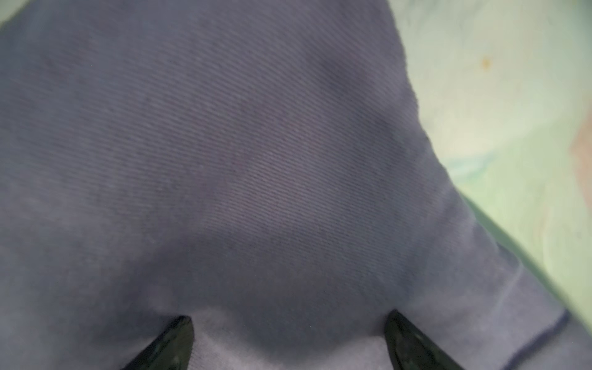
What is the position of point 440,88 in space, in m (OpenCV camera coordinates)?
(0.083, -0.057, 0.112)

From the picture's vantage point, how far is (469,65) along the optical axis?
0.114 meters

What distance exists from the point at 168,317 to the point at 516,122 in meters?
0.202

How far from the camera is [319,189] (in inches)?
3.22

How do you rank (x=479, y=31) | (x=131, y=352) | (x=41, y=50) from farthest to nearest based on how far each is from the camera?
(x=479, y=31) > (x=131, y=352) > (x=41, y=50)

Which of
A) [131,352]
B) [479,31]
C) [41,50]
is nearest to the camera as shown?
[41,50]

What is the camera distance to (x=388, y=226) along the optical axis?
89mm

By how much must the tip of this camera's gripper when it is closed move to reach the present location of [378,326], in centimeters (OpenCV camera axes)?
(4.3, 0.4, 0.2)

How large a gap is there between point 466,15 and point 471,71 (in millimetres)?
27

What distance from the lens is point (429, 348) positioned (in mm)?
71

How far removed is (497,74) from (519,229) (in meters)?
0.085

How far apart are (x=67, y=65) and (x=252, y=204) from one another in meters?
0.069

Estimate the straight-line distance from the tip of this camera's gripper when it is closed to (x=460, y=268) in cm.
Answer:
8.4

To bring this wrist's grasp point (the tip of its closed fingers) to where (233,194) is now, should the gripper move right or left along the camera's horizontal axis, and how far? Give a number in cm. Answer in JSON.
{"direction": "left", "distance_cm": 2.0}

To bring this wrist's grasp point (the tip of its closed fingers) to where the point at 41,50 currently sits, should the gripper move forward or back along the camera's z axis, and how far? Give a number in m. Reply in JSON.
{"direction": "back", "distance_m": 0.031}

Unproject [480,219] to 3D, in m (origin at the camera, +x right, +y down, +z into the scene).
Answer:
(0.111, 0.010, 0.120)

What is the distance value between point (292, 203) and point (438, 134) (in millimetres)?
94

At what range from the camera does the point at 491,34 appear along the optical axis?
11.4 centimetres

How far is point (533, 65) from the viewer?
4.65 inches

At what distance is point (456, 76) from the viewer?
11.3 centimetres

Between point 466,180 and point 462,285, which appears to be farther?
point 466,180

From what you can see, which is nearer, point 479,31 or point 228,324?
point 228,324

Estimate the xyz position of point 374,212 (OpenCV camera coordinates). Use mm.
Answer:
(36, 5, 87)

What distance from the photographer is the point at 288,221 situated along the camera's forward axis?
0.268 feet

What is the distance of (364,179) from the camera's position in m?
0.085

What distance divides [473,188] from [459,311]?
63 mm

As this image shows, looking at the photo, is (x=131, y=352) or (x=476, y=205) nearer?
(x=131, y=352)
